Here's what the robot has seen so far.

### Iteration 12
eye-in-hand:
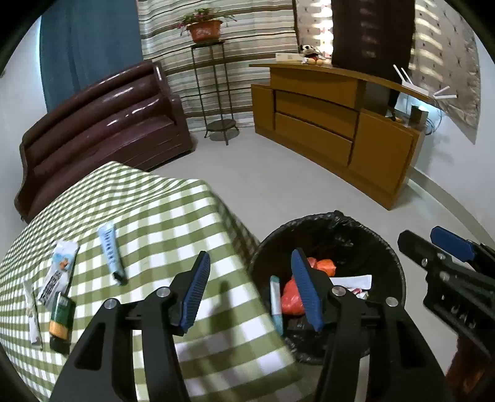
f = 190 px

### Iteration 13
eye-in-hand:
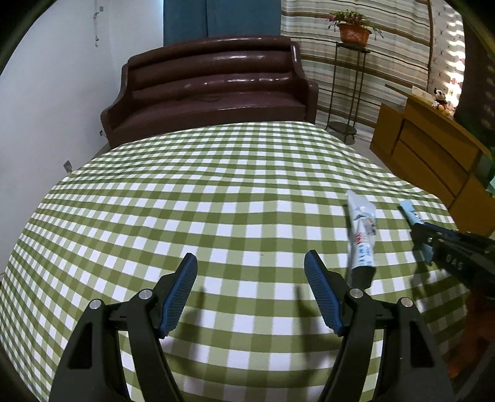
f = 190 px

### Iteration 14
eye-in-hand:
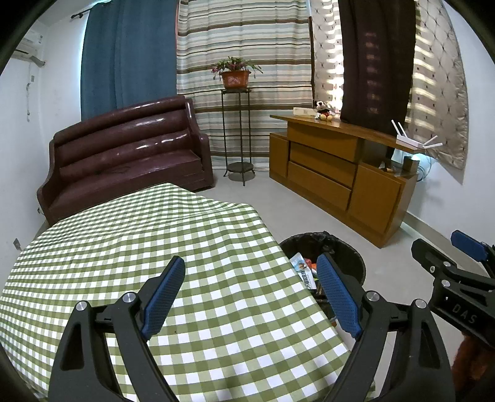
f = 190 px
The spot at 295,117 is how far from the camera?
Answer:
1.48 m
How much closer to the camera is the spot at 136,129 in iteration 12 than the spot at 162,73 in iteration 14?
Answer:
0.30 m
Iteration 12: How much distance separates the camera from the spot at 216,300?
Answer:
0.13 m
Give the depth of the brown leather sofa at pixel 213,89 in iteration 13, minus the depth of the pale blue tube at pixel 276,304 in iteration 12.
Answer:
1.28 m
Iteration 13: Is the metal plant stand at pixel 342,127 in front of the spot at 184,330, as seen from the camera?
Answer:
no
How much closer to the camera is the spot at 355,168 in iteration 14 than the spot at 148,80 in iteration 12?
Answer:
0.32 m
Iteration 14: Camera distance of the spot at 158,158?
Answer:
1.73 m
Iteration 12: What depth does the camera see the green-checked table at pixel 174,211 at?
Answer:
0.20 m
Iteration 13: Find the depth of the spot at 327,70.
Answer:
1.43 m
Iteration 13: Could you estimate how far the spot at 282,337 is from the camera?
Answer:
0.11 m
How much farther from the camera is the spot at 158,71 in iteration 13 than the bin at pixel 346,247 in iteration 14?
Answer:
0.94 m
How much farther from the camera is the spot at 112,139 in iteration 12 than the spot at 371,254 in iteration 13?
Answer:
1.15 m
